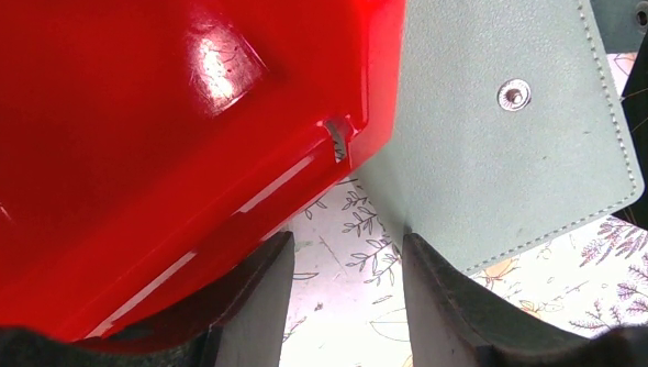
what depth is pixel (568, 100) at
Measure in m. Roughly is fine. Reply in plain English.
About 0.12 meters.
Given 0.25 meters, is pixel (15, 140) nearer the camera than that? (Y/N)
Y
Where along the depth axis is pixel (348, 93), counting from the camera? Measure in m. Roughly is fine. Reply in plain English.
Close to 0.09 meters.
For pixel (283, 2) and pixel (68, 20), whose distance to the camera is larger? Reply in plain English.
Pixel (68, 20) sits farther back.
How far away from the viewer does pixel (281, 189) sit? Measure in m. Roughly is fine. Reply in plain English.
Its depth is about 0.11 meters.
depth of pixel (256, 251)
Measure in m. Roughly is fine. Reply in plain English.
That's 0.12 meters.
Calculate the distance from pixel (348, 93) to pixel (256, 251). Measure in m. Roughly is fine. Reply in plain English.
That's roughly 0.05 meters.
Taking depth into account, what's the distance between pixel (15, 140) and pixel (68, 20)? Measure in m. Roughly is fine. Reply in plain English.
About 0.03 meters apart.
